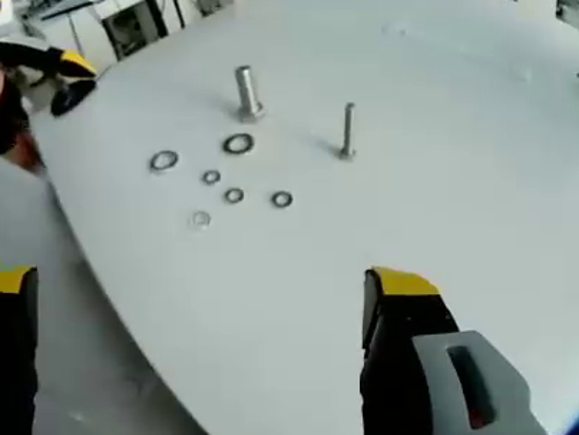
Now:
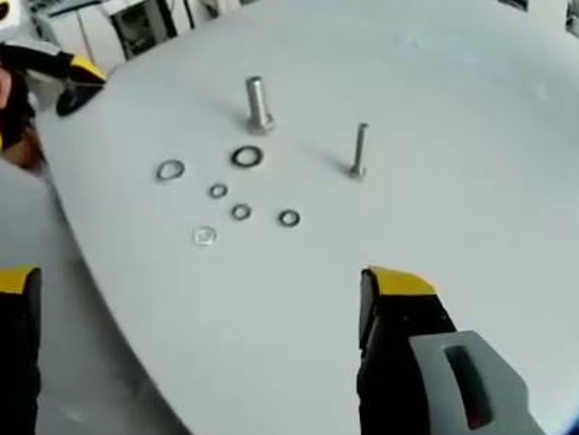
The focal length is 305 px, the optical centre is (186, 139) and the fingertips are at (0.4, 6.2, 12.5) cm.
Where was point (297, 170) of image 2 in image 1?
[288, 154]
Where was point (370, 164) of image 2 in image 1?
[359, 146]
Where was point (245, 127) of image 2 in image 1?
[236, 115]
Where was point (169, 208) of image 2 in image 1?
[164, 197]
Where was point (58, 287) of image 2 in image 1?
[56, 284]
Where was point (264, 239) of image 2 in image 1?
[257, 221]
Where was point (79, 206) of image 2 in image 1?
[75, 201]
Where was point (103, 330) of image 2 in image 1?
[106, 327]
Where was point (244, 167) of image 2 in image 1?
[235, 153]
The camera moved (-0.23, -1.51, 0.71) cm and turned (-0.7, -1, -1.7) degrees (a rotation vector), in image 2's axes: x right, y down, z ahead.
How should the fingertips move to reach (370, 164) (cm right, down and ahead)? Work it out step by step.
Match in image 1: (359, 146)
Lens distortion: too large to triangulate
Depth ≈ 26.3 cm
Right of the camera ≈ 18.3 cm
Down from the camera ≈ 2.4 cm
Offset = (right, down, depth) - fingertips = (18.3, 2.4, 26.3) - (0.4, 6.2, 12.5) = (17.9, -3.8, 13.8) cm
Would closing now pinch that exact spot? no
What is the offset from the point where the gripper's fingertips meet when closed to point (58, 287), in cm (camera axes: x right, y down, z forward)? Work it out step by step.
Match in image 1: (56, 284)
Lens distortion: too large to triangulate
Depth ≈ 24.8 cm
Right of the camera ≈ -12.3 cm
Down from the camera ≈ 14.1 cm
Offset = (right, down, depth) - fingertips = (-12.3, 14.1, 24.8) - (0.4, 6.2, 12.5) = (-12.7, 7.9, 12.3) cm
Would closing now pinch that exact spot? no
